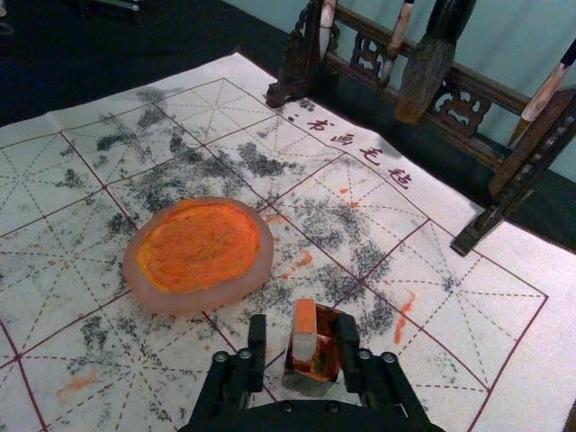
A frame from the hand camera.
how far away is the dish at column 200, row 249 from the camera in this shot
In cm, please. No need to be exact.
About 25 centimetres.
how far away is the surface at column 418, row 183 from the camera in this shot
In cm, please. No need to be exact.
About 33 centimetres.
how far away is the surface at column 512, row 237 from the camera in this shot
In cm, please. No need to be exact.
About 29 centimetres.
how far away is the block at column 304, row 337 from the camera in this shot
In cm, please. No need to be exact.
About 15 centimetres.
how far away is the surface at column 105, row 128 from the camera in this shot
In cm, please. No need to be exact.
About 36 centimetres.
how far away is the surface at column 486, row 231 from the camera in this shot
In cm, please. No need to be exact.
About 28 centimetres.
